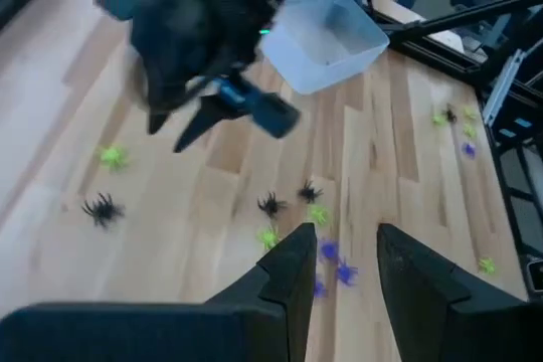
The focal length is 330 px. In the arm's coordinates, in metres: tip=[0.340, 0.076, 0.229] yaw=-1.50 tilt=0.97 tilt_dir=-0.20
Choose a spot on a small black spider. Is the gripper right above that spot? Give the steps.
Small black spider: at (104, 211)
Spot straight below the gripper: (234, 336)
Error right in the picture ≈ -0.138 m
Error up in the picture ≈ 0.100 m
Picture right, in the arm's axes = (cos(yaw), sin(yaw)) = (cos(-1.50), sin(-1.50)) = (0.071, -0.997)
Picture up, in the arm's axes = (-sin(yaw), cos(yaw)) = (0.997, 0.071)
Move = error right × picture right + error up × picture up = -0.138 × (0.071, -0.997) + 0.100 × (0.997, 0.071) = (0.090, 0.145) m
Target = tip + move = (0.340, 0.076) + (0.090, 0.145) = (0.430, 0.221) m
Distance to move = √(0.090² + 0.145²) = 0.171 m
Lined up (within 0.02 m)? 0.171 ≥ 0.02, so no
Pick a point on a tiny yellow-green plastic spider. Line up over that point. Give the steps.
Tiny yellow-green plastic spider: at (113, 155)
Spot straight below the gripper: (234, 336)
Error right in the picture ≈ -0.149 m
Error up in the picture ≈ 0.161 m
Picture right, in the arm's axes = (cos(yaw), sin(yaw)) = (cos(-1.50), sin(-1.50)) = (0.071, -0.997)
Picture up, in the arm's axes = (-sin(yaw), cos(yaw)) = (0.997, 0.071)
Move = error right × picture right + error up × picture up = -0.149 × (0.071, -0.997) + 0.161 × (0.997, 0.071) = (0.150, 0.160) m
Target = tip + move = (0.340, 0.076) + (0.150, 0.160) = (0.490, 0.236) m
Distance to move = √(0.150² + 0.160²) = 0.219 m
Already lined up (within 0.02 m)? 0.219 ≥ 0.02, so no
